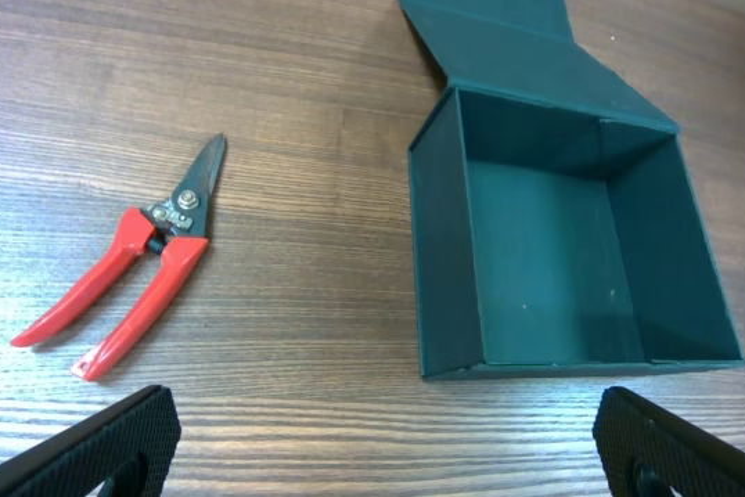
Query: Does a leftward nudge carry the lid at pixel (504,49) away from the centre or toward the centre of the image?
[1] away from the centre [2] toward the centre
Result: 2
Query: Which side edge, right or left, would the pliers at pixel (162,229) leave the frame through if it took the shortest horizontal path out?
[1] right [2] left
Result: 2
Query: To make space for a caption beside the lid at pixel (504,49), away from the pliers at pixel (162,229), should the image be padded on the right or left edge?
[1] left [2] right
Result: 2
Query: With y pointing up, when moving the mouse from the pliers at pixel (162,229) to the lid at pixel (504,49), is the vertical offset negative or positive?
[1] negative [2] positive
Result: 2
